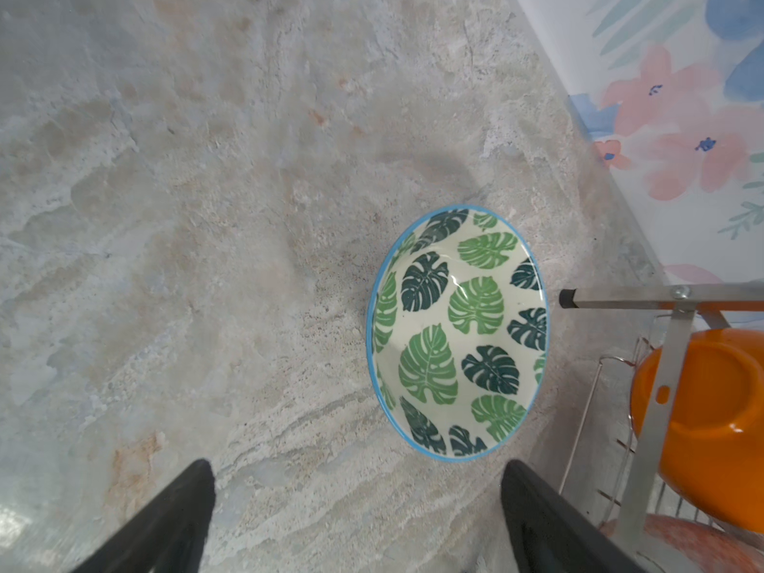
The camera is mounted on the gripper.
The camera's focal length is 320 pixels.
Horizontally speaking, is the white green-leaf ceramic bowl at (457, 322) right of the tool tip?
yes
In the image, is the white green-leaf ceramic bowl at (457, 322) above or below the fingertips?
above
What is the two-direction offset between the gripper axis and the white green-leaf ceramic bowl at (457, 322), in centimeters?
right by 6.8 centimeters and down by 3.0 centimeters
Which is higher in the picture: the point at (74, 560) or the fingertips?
the fingertips
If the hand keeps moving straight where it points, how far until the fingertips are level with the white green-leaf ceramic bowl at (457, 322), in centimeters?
approx. 12.7 centimeters
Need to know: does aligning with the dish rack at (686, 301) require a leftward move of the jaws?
no
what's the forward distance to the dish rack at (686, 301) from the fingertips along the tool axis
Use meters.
approx. 0.121 meters
